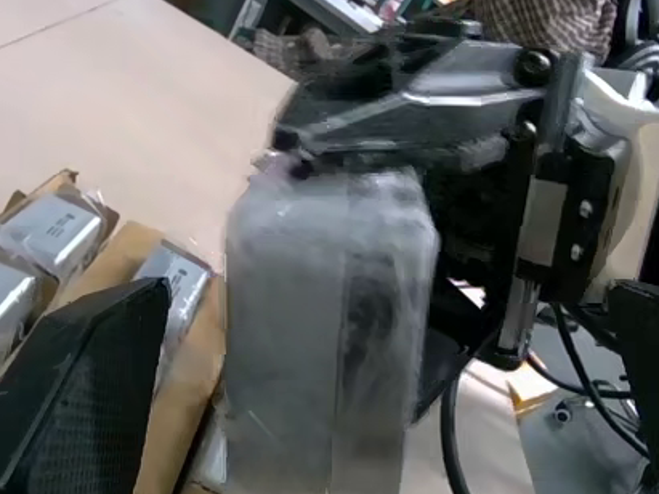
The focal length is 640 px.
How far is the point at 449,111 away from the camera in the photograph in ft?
0.341

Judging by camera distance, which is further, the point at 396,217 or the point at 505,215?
the point at 505,215

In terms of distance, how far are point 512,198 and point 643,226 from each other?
2.6 cm

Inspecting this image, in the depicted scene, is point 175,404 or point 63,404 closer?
point 63,404

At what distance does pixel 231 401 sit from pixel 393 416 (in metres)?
0.023

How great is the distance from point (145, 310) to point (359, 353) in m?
0.032

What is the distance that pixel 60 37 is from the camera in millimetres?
451

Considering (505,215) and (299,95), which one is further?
(505,215)

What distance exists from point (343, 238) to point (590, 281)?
78 mm

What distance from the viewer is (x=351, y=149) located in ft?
0.298

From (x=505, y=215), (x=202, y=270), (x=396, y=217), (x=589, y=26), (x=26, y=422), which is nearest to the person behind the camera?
(x=26, y=422)

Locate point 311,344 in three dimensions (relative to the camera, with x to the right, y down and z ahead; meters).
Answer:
(-0.002, 0.013, 0.084)

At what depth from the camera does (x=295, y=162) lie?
0.294 ft

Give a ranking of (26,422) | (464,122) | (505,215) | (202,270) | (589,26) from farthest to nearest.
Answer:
(589,26)
(202,270)
(505,215)
(464,122)
(26,422)

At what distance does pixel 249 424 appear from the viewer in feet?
0.292

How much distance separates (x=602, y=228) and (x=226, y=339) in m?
0.085

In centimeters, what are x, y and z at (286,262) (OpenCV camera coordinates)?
(-0.5, 0.2, 8.0)

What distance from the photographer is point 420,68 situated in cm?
10.4

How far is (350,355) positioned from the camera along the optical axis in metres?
0.084

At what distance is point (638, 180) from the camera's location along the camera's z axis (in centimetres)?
12.5

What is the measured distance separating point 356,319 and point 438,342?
62mm

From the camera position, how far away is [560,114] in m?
0.126

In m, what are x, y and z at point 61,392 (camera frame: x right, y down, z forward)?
(-0.027, 0.015, 0.063)
